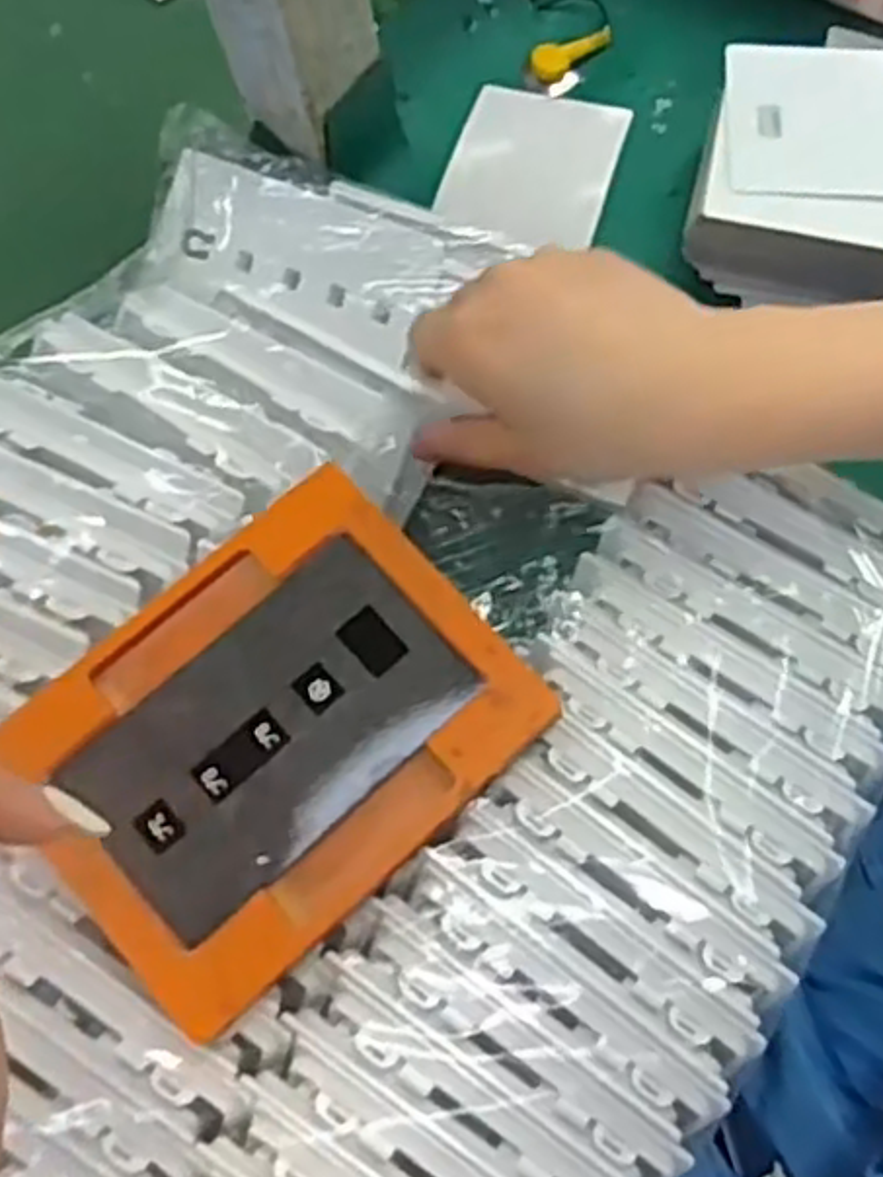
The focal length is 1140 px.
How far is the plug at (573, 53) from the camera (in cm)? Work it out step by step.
Edge pixels: (529, 63), (612, 40)
Physical size ≈ 3.7 cm
Size in the image = sqrt((612 - 529)^2 + (63 - 40)^2) = 86 px
Distance = focal length * physical size / size in the image = 1140 * 3.7 / 86 = 49.0 cm
